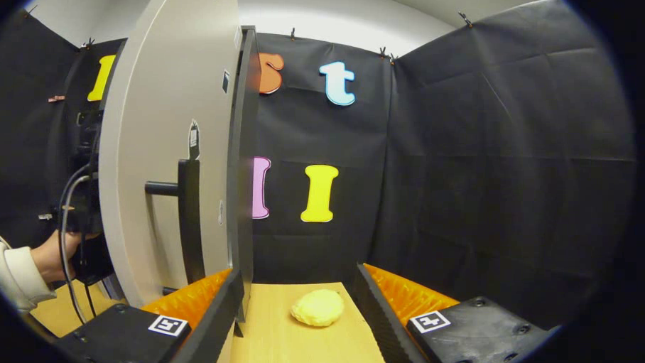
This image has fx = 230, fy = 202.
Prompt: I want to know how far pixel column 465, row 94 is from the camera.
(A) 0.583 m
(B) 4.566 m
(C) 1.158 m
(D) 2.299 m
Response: (A)

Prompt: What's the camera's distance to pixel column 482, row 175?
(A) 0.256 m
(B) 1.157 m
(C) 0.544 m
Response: (C)

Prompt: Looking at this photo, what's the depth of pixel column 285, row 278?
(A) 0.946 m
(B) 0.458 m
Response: (A)

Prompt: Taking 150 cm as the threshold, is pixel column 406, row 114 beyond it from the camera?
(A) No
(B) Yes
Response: (A)

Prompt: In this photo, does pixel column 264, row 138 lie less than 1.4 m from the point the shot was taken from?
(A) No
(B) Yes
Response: (B)

